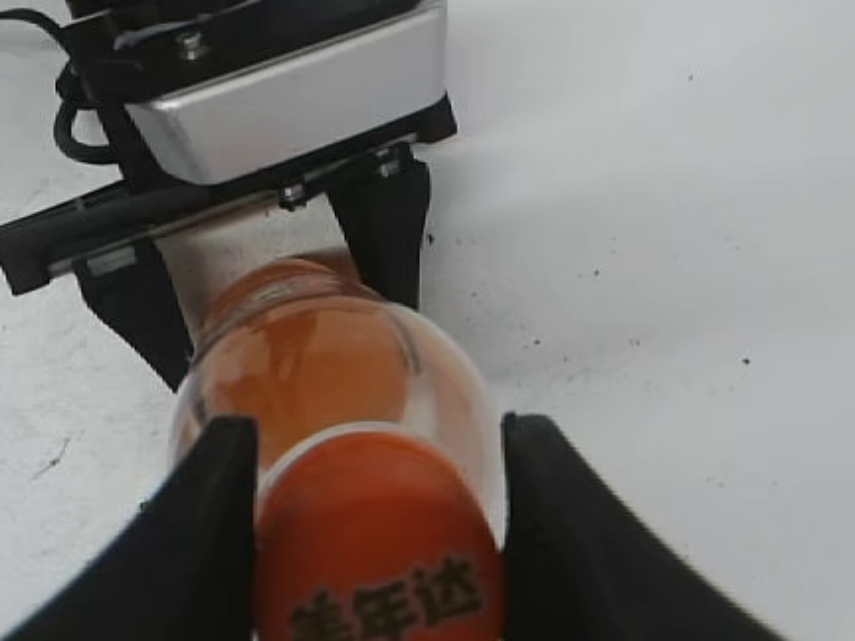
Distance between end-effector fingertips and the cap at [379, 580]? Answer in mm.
14
